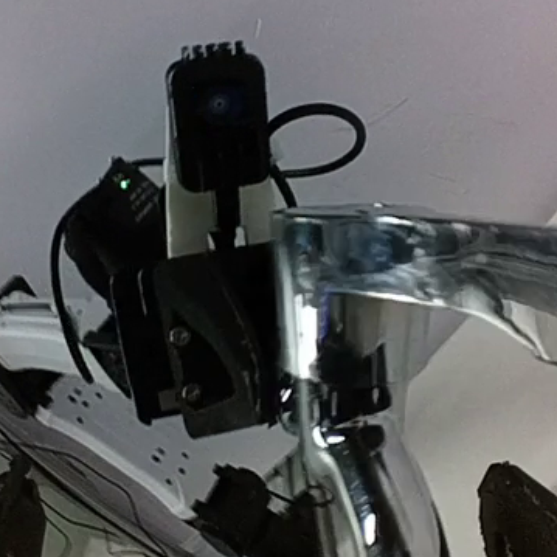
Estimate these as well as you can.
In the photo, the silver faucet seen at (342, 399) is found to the right of the gripper.
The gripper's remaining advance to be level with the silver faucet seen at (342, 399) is 3.3 cm.
